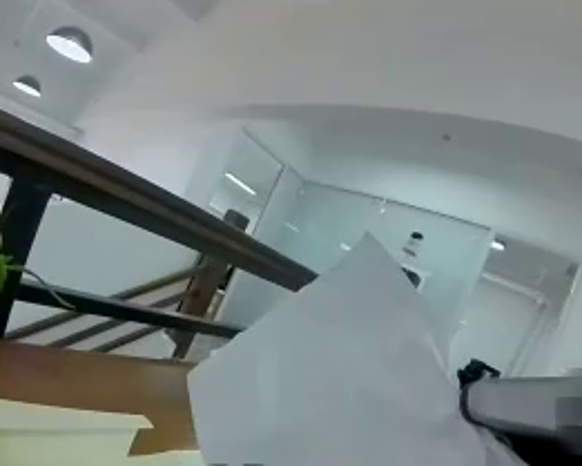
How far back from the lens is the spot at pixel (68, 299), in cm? 46.8
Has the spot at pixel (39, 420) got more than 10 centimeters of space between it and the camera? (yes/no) Yes
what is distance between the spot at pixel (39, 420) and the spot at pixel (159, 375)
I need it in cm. 31.5
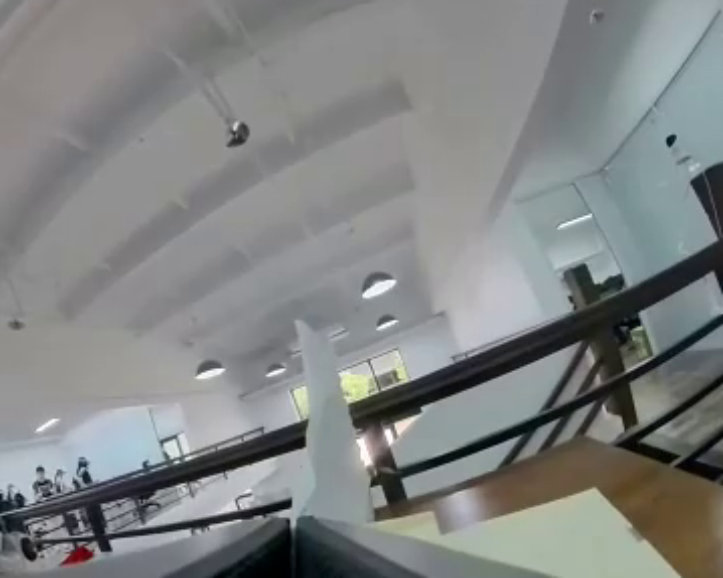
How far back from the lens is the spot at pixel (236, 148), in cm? 296.2
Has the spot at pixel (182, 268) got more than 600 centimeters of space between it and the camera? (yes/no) No
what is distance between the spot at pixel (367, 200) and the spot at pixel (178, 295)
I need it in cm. 323.4
